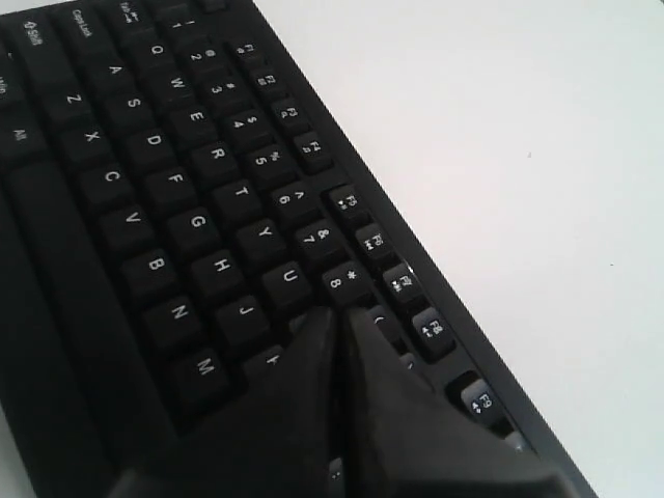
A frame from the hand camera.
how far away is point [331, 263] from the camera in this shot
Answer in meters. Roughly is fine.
0.19
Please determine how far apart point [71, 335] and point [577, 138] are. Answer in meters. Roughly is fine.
0.27
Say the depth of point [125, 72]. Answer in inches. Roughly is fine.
8
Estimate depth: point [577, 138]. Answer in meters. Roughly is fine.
0.29
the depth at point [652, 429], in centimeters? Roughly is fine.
21
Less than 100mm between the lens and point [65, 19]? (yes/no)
no
